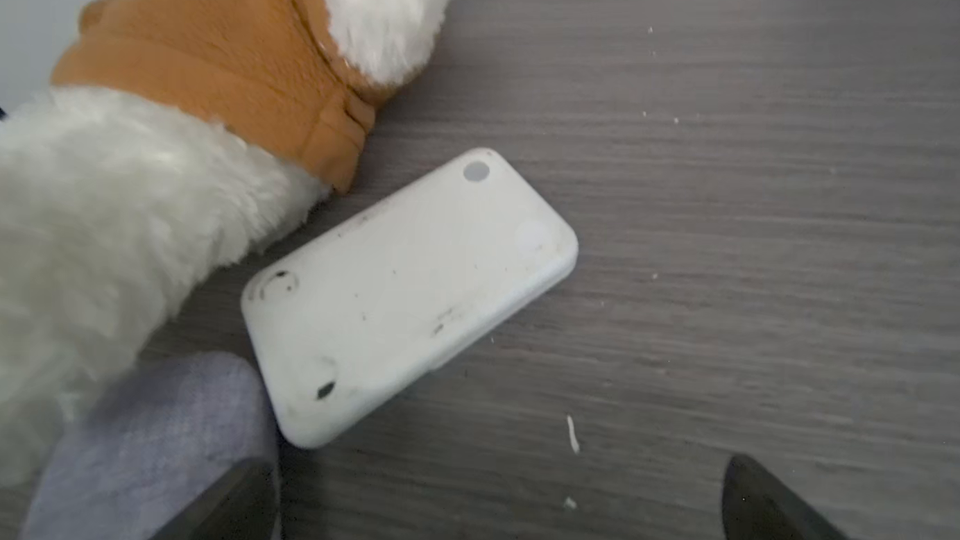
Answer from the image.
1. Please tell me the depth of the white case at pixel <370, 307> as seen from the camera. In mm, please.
Close to 154 mm.
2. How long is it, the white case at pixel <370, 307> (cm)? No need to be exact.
It's about 11 cm long.
